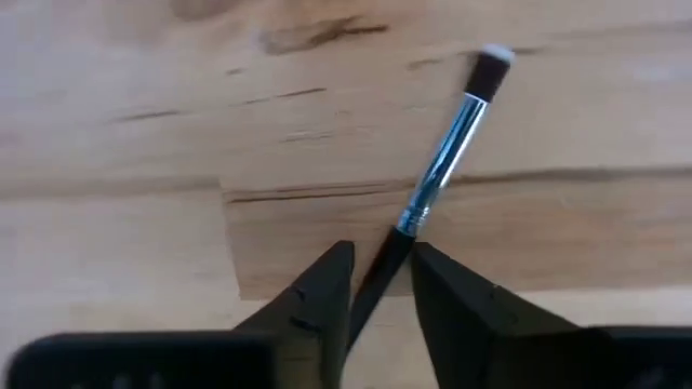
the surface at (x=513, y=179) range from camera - 8.6cm
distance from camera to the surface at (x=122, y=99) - 7.5cm
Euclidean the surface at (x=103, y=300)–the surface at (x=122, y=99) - 5.8cm
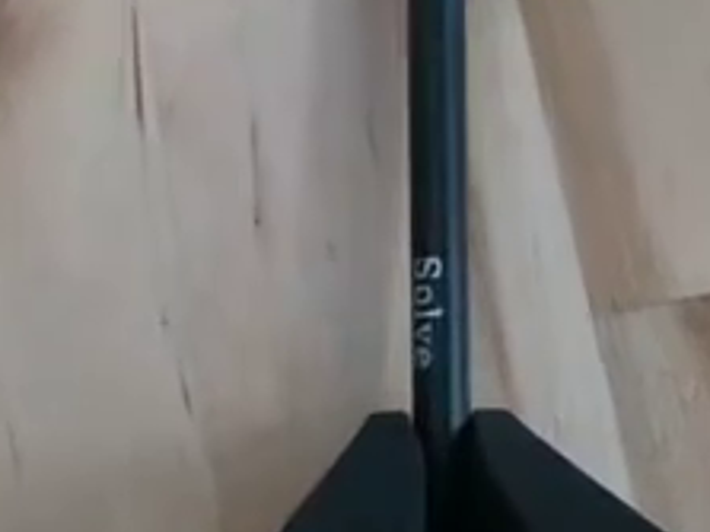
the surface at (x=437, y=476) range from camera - 9.8cm
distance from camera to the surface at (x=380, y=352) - 10.6cm
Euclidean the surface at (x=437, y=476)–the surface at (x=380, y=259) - 2.4cm
